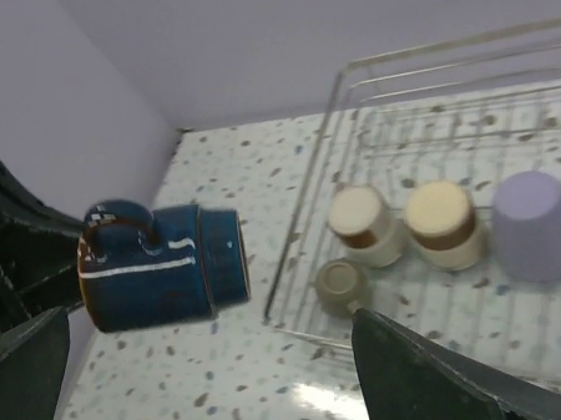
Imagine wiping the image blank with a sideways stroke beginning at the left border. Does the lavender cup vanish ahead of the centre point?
No
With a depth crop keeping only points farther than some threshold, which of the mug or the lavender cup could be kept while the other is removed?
The lavender cup
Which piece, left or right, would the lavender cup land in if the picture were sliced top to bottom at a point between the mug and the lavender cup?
Right
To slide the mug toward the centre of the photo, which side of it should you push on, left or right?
Left
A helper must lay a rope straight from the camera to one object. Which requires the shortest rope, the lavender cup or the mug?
The mug
